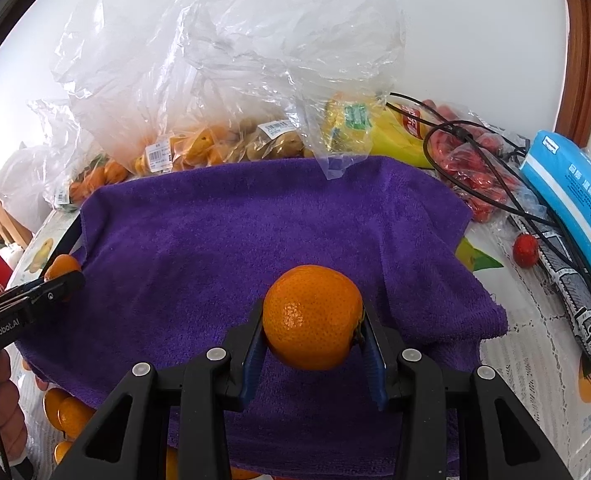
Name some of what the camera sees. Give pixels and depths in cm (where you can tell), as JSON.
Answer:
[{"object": "blue tissue pack", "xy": [579, 200]}, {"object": "loose red fruit", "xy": [525, 249], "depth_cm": 13.5}]

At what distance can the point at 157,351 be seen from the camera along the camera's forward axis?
0.437 feet

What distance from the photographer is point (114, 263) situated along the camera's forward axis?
0.628ft

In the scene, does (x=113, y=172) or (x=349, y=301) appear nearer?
(x=349, y=301)

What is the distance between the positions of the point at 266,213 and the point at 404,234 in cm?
11.3

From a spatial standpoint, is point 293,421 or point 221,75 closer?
point 293,421

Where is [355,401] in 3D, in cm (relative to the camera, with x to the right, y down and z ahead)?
(2.8, 7.9, 10.4)

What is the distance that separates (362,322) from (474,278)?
6.6 cm

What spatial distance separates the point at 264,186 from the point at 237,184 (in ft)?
0.08

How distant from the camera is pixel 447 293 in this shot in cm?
10.1

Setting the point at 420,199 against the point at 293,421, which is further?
the point at 420,199

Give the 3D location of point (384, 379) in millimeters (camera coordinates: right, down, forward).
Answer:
(26, 42, 65)

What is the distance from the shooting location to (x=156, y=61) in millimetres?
163

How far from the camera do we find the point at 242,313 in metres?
0.15

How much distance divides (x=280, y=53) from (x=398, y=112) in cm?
14.7

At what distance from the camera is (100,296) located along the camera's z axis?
0.17m

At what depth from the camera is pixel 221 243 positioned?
7.53 inches

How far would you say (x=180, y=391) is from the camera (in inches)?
2.48
